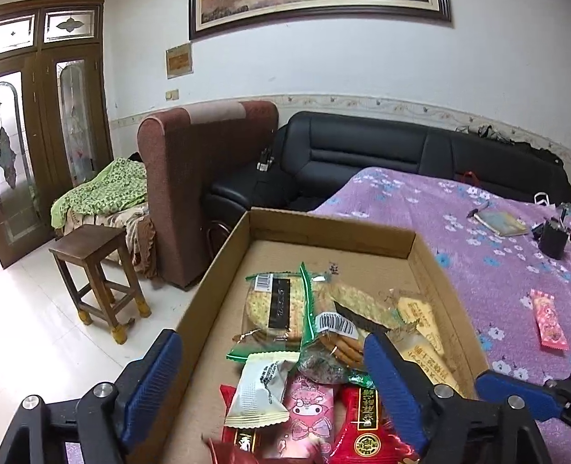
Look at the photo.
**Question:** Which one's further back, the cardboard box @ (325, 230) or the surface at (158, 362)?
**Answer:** The cardboard box @ (325, 230) is the farther one.

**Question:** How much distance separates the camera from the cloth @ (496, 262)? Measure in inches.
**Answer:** About 12.2 inches from the camera.

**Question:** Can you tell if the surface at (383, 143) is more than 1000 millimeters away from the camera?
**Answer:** Yes

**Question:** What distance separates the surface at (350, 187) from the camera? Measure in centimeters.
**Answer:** It's about 54.8 centimeters away.

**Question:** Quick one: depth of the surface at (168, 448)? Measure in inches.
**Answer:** Somewhere near 4.5 inches.

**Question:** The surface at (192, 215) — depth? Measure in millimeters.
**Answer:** Looks like 1308 millimeters.

